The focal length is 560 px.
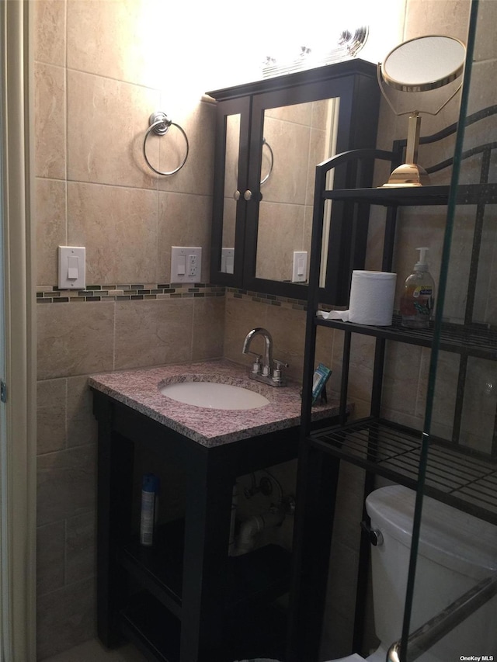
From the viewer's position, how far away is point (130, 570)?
1.69 m

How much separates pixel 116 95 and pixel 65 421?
0.98 meters

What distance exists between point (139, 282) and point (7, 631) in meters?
1.11

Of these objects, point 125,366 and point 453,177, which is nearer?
point 453,177

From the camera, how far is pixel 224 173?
1.84m

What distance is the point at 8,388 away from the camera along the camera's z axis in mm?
1545

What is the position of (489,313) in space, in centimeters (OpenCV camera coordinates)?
(29, -2, 67)

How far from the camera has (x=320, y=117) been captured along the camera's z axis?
150 cm

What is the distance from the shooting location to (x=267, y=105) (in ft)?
5.41

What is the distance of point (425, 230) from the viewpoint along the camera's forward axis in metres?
1.38

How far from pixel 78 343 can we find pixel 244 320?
0.57 meters

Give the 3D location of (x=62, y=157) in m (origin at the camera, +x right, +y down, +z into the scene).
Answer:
(-0.52, -0.49, 1.57)

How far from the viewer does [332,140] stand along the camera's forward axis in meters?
1.47

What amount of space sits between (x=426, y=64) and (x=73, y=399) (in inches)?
51.4

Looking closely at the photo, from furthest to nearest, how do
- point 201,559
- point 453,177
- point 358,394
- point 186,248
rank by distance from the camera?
point 186,248, point 358,394, point 201,559, point 453,177

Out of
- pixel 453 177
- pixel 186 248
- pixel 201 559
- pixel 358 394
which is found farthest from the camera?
pixel 186 248

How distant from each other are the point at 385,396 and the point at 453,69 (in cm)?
81

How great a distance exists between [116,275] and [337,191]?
2.59ft

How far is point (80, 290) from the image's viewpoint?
1666 millimetres

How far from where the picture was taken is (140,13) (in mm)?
1646

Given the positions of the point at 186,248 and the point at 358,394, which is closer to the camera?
the point at 358,394

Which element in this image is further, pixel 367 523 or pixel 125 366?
pixel 125 366

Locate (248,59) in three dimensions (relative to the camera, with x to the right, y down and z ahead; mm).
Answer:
(-1, -895, 1845)
